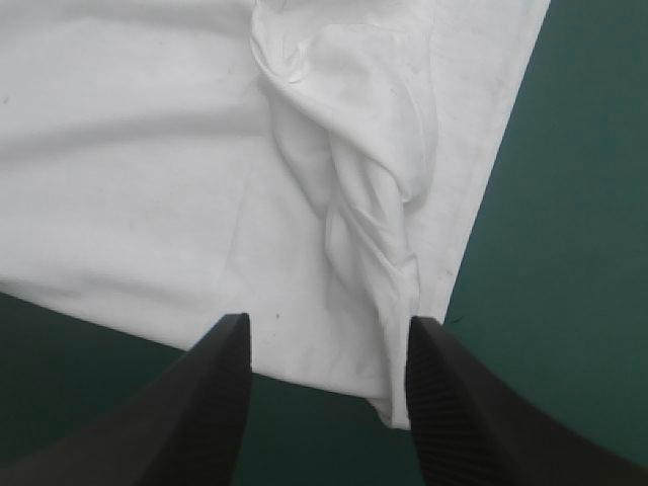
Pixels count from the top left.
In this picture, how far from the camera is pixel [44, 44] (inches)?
12.5 inches.
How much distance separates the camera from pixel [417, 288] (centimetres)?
28.8 centimetres.
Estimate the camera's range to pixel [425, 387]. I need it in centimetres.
10.3 centimetres.
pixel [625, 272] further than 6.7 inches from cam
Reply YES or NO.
YES.
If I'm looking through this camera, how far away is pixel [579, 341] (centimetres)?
28.0 centimetres.
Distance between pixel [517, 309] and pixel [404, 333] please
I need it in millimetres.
65 millimetres.
